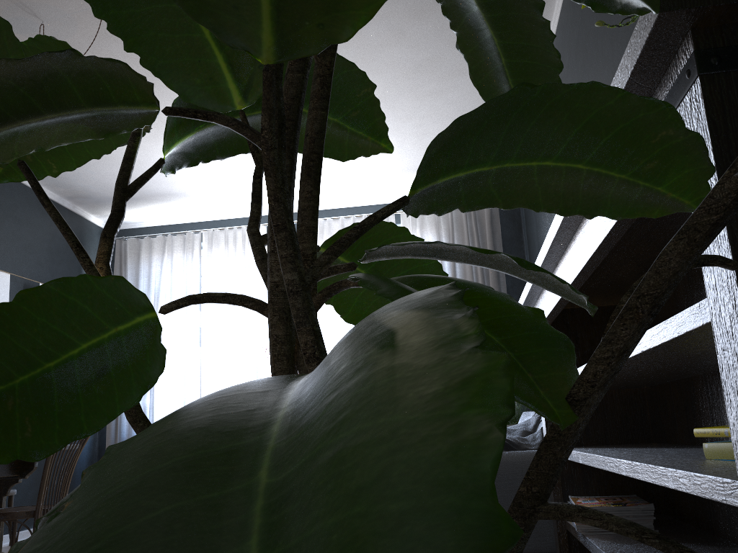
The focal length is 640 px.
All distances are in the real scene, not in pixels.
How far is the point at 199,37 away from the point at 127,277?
6443mm

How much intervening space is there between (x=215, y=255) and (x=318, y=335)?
6160 millimetres

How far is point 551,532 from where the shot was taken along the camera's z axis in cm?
238

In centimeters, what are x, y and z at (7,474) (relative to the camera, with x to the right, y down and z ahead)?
(-205, 106, 362)

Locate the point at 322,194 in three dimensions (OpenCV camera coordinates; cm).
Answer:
(-45, -90, 622)

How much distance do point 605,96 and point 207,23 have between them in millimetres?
231

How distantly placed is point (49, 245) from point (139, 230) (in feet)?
3.57

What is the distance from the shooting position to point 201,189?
5.96 meters

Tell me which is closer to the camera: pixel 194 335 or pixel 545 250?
pixel 545 250

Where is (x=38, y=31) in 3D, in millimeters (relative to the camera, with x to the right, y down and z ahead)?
(-1862, -1440, 3600)

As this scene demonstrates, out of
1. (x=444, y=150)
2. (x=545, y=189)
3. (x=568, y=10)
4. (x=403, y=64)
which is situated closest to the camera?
(x=444, y=150)

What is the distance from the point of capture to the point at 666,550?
0.91 feet

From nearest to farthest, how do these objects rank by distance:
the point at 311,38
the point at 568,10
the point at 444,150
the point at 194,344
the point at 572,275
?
the point at 311,38 → the point at 444,150 → the point at 572,275 → the point at 568,10 → the point at 194,344

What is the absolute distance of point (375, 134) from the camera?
667mm

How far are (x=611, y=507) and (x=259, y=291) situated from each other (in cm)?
467

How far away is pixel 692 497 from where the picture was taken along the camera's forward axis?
1954mm

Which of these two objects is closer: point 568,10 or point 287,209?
point 287,209

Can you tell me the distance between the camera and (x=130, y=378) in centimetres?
39

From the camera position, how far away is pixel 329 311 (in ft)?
19.9

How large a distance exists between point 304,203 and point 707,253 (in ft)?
1.74

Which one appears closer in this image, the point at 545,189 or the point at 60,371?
the point at 60,371

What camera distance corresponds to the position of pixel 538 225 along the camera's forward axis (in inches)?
202

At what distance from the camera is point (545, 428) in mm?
2345
